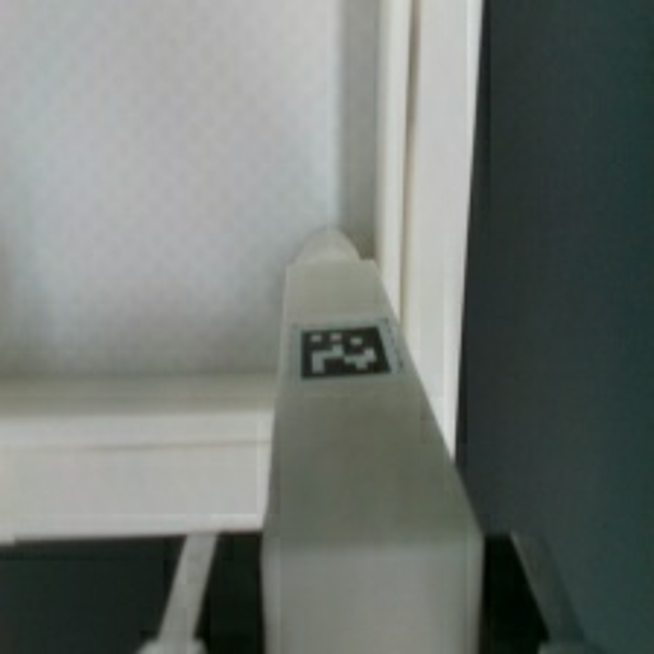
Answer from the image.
Question: how far is it the dark table at pixel <570, 293> to the surface at <16, 468>
Report lengths in millimeters. Roughly is fine. Return JSON.
Answer: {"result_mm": 229}

Question: Camera distance of the surface at <16, 468>? Report lengths in millimeters. Roughly is fine. Return JSON.
Answer: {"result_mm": 174}

Question: is the surface at <299, 567> behind the dark table at pixel <570, 293> depth-wise
Return JSON.
Answer: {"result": false}

Question: Roughly how far is the surface at <512, 74> from the surface at <299, 567> in the actual scene? Report lengths in millimeters. Roughly is fine. Return JSON.
Answer: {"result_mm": 162}

Question: Say the depth of the surface at <305, 611>. Report lengths in millimeters. Roughly is fine. Return JSON.
Answer: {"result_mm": 68}

Question: does the camera sit more than 400 millimetres from the surface at <424, 77>
Return JSON.
Answer: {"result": false}

